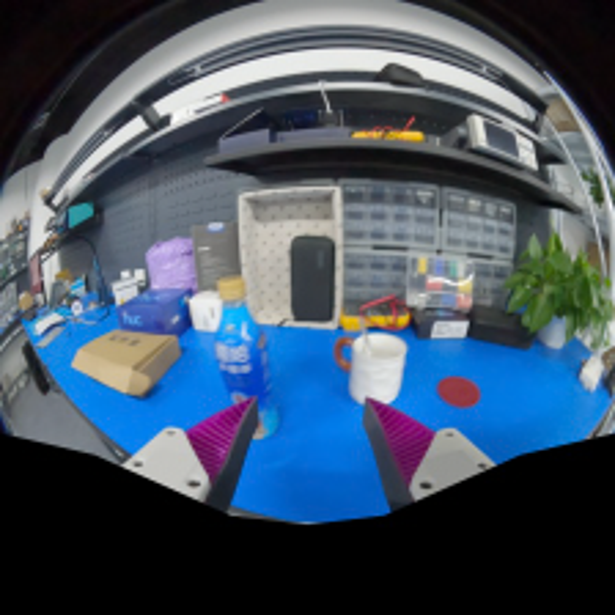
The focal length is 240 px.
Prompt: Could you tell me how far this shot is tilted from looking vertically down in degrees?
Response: 69°

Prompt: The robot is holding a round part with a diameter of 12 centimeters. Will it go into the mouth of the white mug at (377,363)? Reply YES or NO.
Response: NO

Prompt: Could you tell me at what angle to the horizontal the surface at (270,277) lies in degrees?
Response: 90°

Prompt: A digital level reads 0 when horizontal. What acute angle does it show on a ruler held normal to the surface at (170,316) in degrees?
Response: 1°

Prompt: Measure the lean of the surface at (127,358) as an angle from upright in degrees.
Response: 81°

